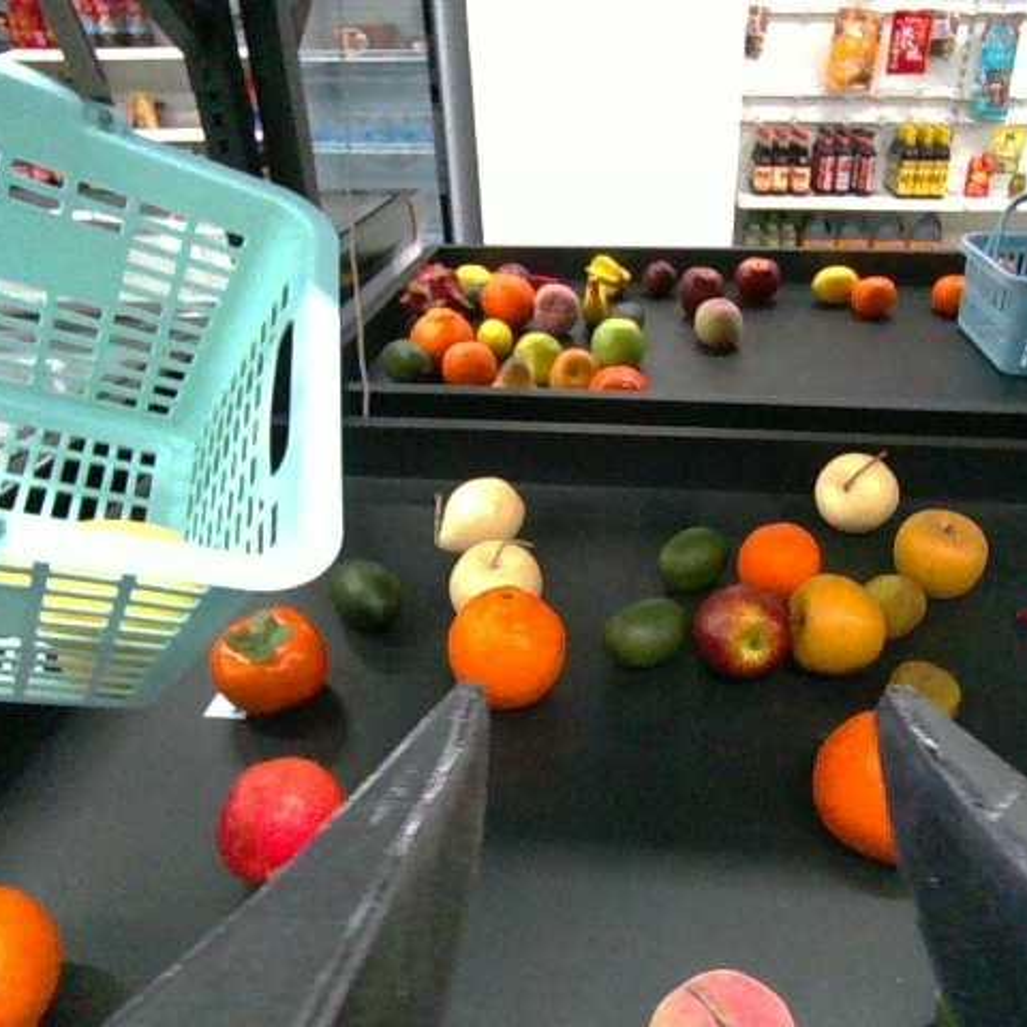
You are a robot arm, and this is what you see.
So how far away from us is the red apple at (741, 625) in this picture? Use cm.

about 71.3 centimeters

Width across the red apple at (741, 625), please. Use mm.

about 81 millimeters

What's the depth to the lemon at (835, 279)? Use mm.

about 1587 millimeters

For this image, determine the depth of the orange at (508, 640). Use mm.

about 670 millimeters

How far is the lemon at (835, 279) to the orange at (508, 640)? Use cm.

about 118.2 centimeters

